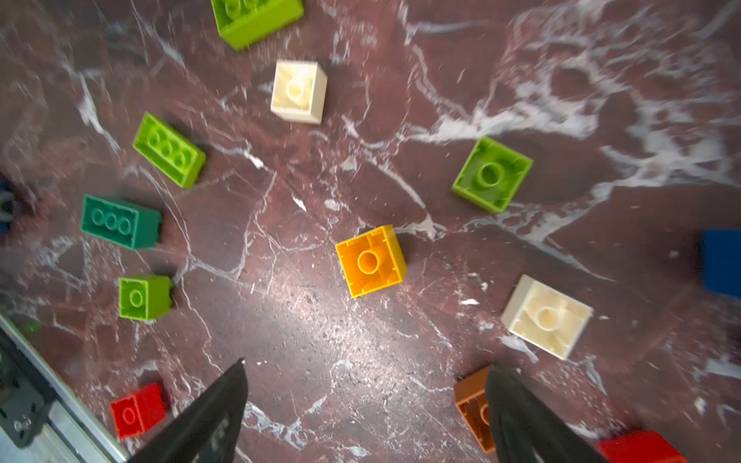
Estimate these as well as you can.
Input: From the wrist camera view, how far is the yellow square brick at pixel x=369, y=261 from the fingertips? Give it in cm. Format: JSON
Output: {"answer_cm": 7.0}
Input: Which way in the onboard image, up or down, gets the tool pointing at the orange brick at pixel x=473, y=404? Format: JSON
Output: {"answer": "down"}
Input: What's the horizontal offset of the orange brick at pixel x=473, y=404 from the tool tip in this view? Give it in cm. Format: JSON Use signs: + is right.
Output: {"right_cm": 6.7}
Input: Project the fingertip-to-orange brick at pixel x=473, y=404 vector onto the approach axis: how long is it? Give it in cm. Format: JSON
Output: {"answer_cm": 3.7}
